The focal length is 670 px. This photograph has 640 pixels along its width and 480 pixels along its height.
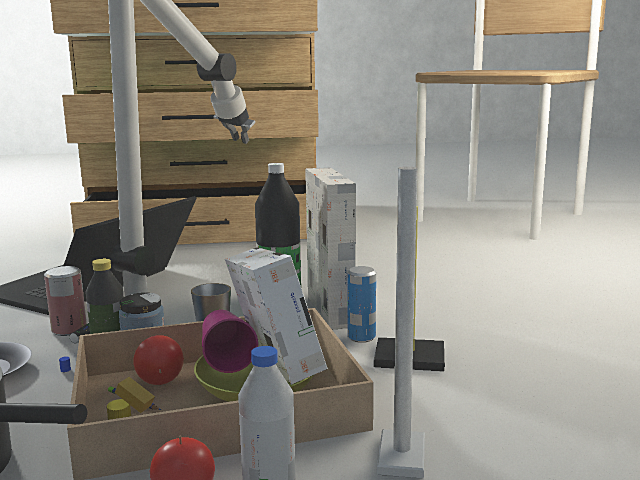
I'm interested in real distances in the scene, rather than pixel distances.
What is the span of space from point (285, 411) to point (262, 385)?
0.042 metres

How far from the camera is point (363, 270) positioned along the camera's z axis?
1.225 m

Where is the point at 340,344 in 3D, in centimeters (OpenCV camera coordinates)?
(3.2, 16.4, 105.4)

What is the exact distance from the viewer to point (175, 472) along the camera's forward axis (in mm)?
769

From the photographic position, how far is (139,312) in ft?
3.725

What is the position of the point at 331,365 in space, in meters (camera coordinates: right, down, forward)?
(0.019, 0.208, 1.113)

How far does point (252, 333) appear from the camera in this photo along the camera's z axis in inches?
40.71

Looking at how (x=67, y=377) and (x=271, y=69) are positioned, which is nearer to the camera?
(x=67, y=377)

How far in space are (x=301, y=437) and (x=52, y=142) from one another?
335.4cm

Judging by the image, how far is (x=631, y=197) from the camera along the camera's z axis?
8.068ft

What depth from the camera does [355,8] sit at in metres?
3.819

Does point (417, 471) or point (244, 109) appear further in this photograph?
point (244, 109)

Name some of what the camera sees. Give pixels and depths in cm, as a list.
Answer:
- can (65, 299): 127.0 cm

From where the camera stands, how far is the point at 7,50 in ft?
12.003

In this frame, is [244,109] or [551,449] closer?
[551,449]

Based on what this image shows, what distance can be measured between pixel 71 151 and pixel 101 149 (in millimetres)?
2068

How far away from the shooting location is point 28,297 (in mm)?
1468

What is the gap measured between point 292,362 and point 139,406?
23.4 cm
